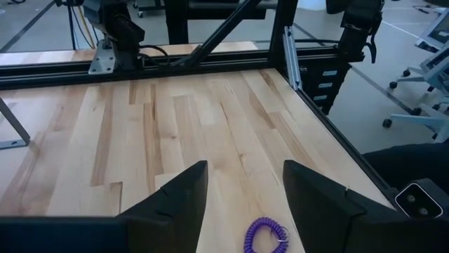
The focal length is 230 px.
Prompt: So how far away from us is the grey stand at (16,143) in this picture?
Response: About 35.6cm

Prompt: Should the end effector go left or right so it's aligned with the grey stand at (16,143)?
Response: Left

